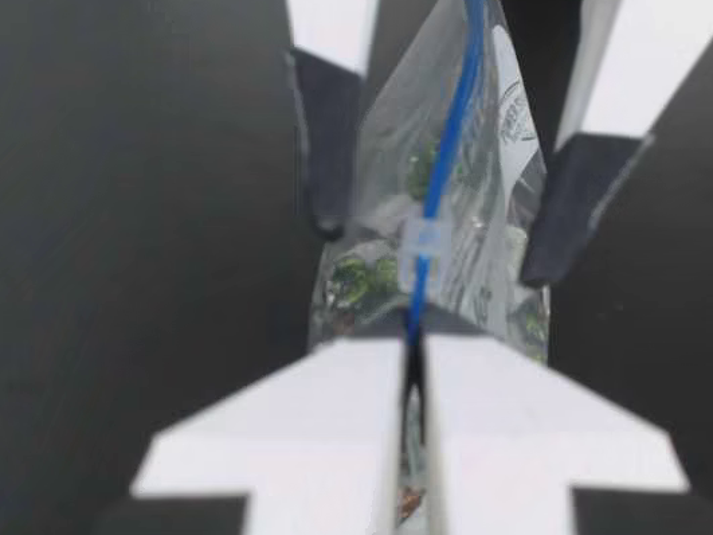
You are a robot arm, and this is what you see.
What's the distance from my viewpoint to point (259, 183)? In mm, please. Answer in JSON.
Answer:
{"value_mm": 357}
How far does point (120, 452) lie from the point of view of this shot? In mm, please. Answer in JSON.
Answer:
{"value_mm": 278}
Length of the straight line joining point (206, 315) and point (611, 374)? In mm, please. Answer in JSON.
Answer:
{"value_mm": 146}
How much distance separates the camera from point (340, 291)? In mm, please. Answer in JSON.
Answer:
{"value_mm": 293}
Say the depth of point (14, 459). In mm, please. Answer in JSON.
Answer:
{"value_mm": 277}
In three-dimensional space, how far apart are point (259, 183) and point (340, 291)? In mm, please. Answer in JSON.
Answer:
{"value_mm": 84}
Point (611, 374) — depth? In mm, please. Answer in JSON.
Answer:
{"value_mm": 297}
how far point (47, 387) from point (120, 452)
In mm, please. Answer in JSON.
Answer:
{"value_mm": 38}
